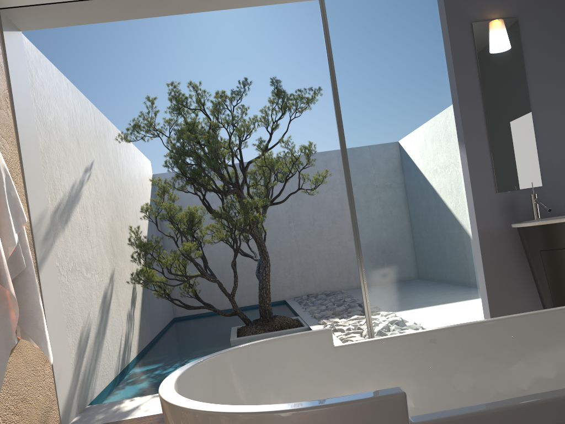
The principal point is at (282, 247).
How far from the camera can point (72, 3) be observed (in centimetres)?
349

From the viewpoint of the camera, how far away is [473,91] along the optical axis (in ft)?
11.8

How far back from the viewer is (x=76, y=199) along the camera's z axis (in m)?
4.52

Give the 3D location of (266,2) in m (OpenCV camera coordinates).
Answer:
(-0.13, -1.95, 3.89)

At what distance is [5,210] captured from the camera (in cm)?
285

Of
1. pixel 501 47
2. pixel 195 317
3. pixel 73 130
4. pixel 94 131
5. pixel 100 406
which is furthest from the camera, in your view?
pixel 195 317

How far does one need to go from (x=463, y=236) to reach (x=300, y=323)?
10.9 ft

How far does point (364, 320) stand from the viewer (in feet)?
19.3

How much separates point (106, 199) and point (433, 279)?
12.4ft

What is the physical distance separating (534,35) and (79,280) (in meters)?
4.16

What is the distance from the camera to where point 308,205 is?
9530 mm

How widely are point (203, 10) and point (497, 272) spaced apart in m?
3.04

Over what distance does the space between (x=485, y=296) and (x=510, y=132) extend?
1.23 m

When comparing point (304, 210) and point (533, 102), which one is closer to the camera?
point (533, 102)

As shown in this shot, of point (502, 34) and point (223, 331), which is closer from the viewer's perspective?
point (502, 34)

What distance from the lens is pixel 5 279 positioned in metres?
2.62

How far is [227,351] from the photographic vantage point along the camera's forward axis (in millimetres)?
1787

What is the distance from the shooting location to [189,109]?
19.0ft

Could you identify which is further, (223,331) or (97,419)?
(223,331)

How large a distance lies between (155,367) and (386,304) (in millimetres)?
2848

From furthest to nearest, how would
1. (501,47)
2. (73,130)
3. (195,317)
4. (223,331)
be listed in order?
(195,317) → (223,331) → (73,130) → (501,47)

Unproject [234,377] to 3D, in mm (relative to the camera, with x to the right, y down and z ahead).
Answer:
(-175, 479, 1791)

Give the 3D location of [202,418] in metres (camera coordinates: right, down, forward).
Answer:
(-0.19, 0.40, 1.15)
